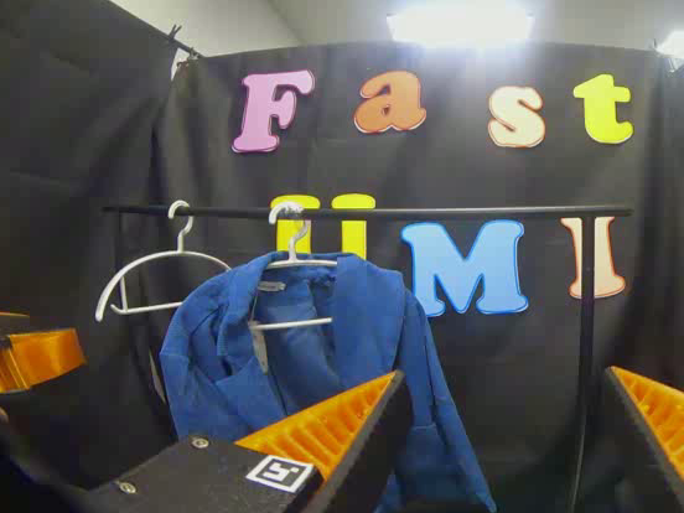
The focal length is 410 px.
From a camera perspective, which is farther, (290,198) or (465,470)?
(290,198)

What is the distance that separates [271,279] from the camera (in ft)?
1.875

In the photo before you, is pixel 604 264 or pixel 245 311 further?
pixel 604 264

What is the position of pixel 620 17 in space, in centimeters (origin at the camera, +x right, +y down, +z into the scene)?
(202.8, -217.6, 201.5)

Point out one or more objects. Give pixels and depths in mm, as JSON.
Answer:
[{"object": "jacket", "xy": [295, 361], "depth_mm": 581}]

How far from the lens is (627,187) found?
3.014ft

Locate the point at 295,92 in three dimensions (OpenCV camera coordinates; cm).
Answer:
(-19.6, -59.6, 123.7)

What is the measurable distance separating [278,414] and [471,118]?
3.394 ft

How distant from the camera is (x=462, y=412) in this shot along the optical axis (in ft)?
3.360

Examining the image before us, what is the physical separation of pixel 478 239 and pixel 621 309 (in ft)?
1.571

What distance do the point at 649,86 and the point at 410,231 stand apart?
981 millimetres

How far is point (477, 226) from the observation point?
41.98 inches

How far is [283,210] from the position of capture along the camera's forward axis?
1.859 ft

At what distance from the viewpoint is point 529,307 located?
101.1cm

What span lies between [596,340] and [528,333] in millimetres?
200

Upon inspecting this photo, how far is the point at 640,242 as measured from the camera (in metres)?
0.896

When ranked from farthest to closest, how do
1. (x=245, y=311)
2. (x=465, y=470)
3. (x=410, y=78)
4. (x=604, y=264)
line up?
(x=410, y=78) > (x=604, y=264) > (x=465, y=470) > (x=245, y=311)

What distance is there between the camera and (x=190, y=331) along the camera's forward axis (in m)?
0.513
